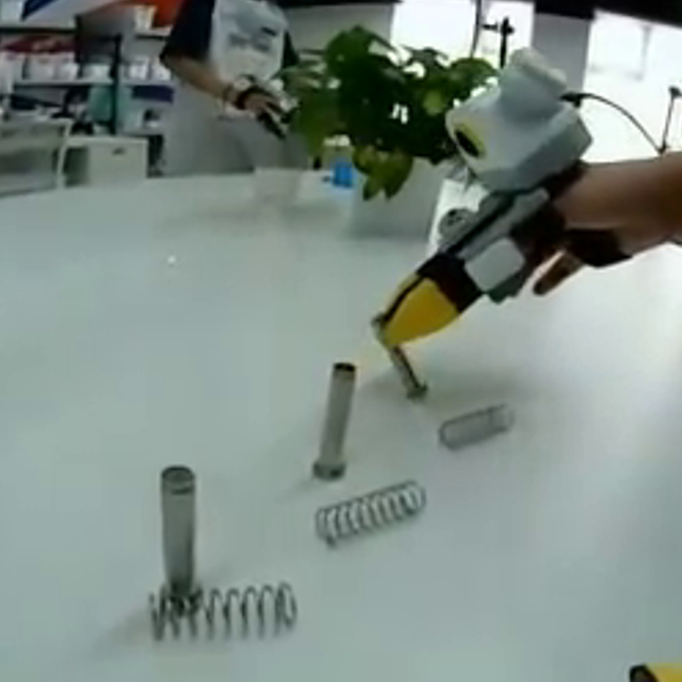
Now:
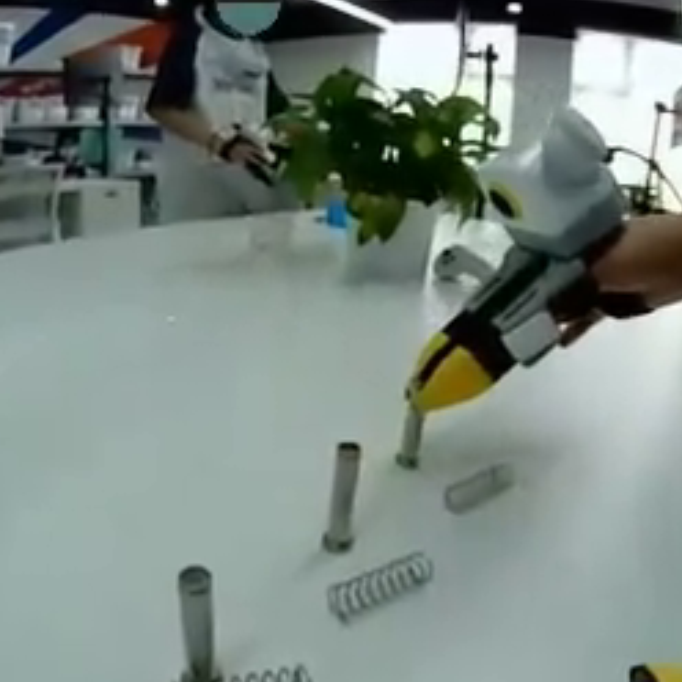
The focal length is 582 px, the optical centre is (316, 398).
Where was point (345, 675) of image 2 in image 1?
[331, 599]
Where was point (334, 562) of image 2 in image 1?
[324, 488]
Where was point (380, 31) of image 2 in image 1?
[396, 1]
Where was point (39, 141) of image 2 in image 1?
[48, 98]
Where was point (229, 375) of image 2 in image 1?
[228, 313]
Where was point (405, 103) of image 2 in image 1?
[417, 62]
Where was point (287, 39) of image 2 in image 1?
[303, 6]
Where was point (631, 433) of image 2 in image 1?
[629, 391]
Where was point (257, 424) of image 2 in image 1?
[253, 358]
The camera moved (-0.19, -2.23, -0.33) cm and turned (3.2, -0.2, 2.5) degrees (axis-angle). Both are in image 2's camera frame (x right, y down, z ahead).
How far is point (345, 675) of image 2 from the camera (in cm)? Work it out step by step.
In image 1: (331, 599)
Lens distortion: too large to triangulate
Estimated depth ≈ 21.4 cm
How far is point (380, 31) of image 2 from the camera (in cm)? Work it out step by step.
In image 1: (396, 1)
Lens distortion: too large to triangulate
Estimated depth ≈ 511.6 cm
